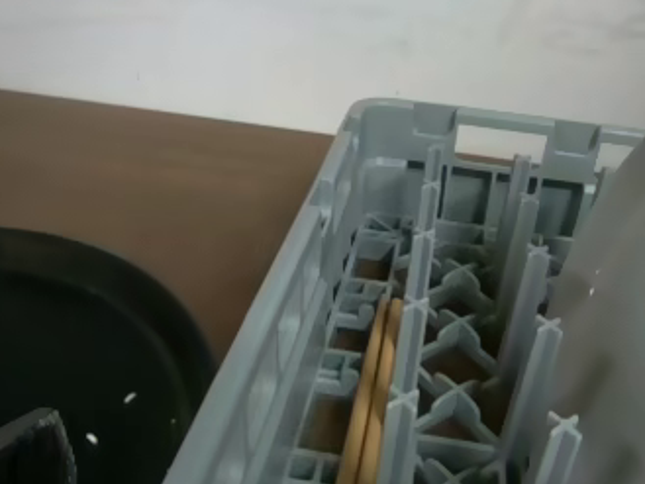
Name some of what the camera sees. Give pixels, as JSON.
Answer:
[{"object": "chopsticks", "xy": [367, 430]}]

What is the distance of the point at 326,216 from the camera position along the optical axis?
32.2 cm

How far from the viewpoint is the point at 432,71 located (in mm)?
588

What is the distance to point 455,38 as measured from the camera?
0.567 meters

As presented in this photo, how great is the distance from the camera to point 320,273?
32.0 cm

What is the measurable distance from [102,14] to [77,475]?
48.4 centimetres

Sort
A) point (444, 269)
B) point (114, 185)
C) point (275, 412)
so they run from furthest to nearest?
point (114, 185), point (444, 269), point (275, 412)

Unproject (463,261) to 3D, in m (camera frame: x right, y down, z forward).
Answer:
(0.099, 0.013, 0.439)

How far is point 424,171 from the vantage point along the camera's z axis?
17.37 inches

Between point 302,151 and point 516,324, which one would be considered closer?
point 516,324

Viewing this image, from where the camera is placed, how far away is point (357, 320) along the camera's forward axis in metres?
0.368

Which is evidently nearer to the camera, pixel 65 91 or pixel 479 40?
pixel 479 40

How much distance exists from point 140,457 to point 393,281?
0.579 feet

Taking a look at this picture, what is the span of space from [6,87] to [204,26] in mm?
242

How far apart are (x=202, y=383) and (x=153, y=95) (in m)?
0.418

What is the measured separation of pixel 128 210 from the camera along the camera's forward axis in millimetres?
500

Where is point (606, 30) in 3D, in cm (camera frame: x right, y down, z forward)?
(25.2, -18.7, 53.6)

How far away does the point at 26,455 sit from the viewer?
8.8cm
